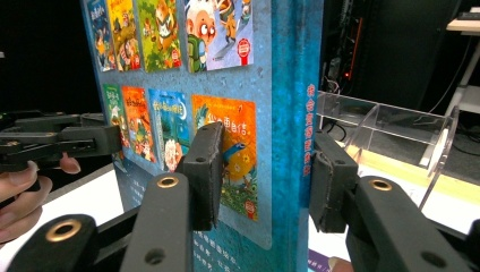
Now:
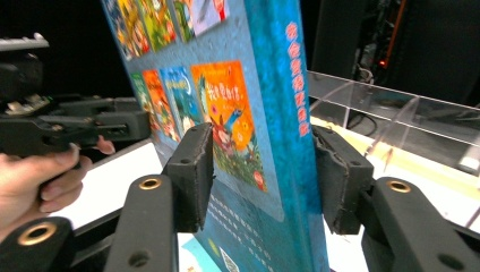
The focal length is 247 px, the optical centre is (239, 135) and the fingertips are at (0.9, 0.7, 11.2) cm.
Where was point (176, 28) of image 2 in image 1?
[183, 58]
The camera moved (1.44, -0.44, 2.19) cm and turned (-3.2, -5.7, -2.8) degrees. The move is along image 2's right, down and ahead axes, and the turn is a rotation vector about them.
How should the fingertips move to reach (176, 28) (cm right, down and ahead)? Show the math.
Match in image 1: (183, 58)
Lens distortion: small
Without the rotation = (183, 58) rotated by (3.2, 5.7, 2.8) degrees = (212, 42)
Disparity in x = 212 - 176 = 36 px
Pixels from centre = 212 - 239 = -27 px
Depth = (focal length · move right - pixels from centre · move ahead) / disparity = (247 · 1.44 - (-27) · 2.19) / 36 = (355.68 - (-59.13)) / 36 = 414.81 / 36 = 11.5 cm
Right of the camera = (x - centre x) · depth / focal length = (176 - 239) · 11.5 / 247 = -2.9 cm
Down from the camera = (y - centre y) · depth / focal length = (28 - 135) · 11.5 / 247 = -5.0 cm
Offset = (right, down, depth) - fingertips = (-2.9, -5.0, 11.5) - (0.9, 0.7, 11.2) = (-3.8, -5.7, 0.3) cm
Between the fingers? no
